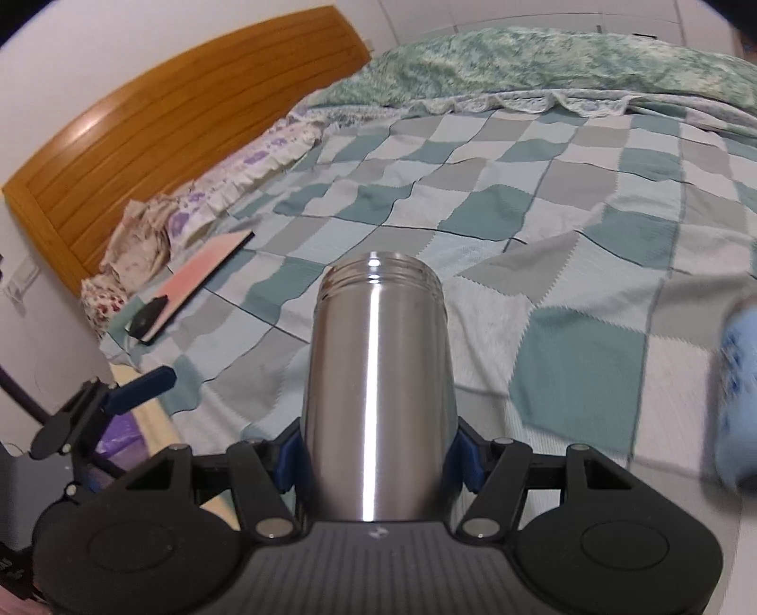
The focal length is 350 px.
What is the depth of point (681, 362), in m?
0.193
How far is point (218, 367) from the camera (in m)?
0.375
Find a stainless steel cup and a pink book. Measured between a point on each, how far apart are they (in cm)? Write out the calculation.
Stainless steel cup: pixel (379, 374), depth ≈ 10.8 cm
Pink book: pixel (208, 265), depth ≈ 61.5 cm
Difference across the image ≈ 36.7 cm
Depth difference = 61.5 - 10.8 = 50.7 cm
Distance = sqrt(difference across the image^2 + depth difference^2) = sqrt(36.7^2 + 50.7^2) = 62.6 cm
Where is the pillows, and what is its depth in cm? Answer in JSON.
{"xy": [246, 166], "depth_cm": 83.7}
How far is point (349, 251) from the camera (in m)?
0.447
